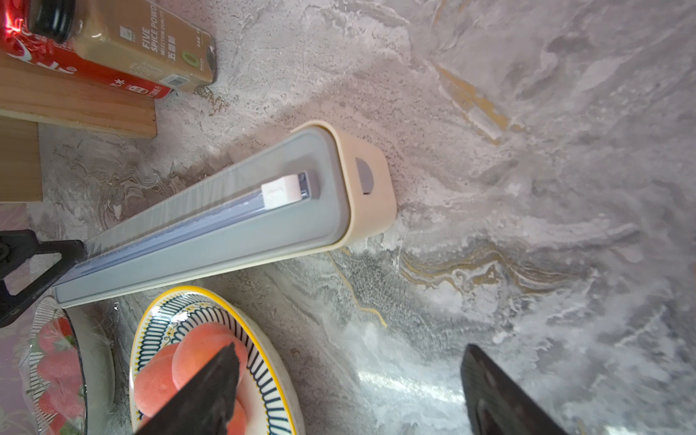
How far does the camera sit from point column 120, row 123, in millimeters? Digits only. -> 260
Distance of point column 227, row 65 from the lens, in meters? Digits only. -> 0.231
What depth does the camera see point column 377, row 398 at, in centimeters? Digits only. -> 17.7
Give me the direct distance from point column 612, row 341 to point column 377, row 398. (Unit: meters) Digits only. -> 0.123
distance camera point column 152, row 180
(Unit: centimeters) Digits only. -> 29.7
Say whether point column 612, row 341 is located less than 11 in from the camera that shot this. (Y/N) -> Y.
